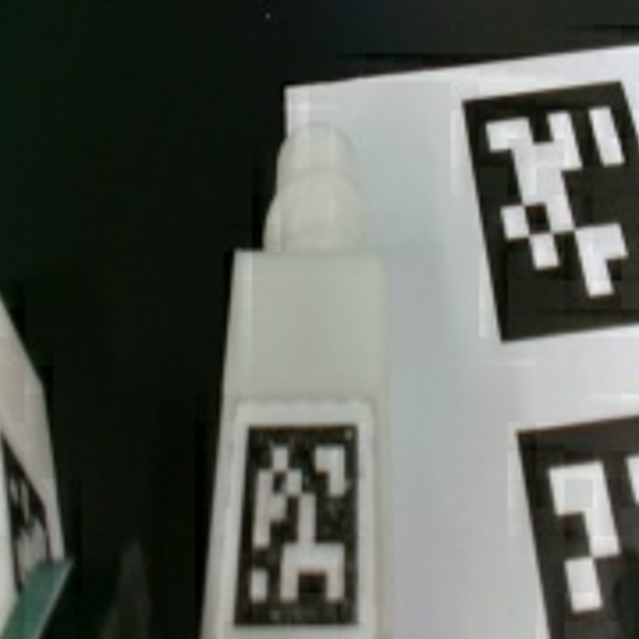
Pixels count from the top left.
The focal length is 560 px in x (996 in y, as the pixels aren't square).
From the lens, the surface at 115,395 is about 13.8 cm away.
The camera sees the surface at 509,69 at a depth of 16.7 cm.
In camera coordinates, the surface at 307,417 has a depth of 10.1 cm.
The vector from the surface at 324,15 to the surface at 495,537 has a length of 10.7 cm.
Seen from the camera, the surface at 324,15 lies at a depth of 17.9 cm.
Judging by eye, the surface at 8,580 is 9.3 cm from the camera.
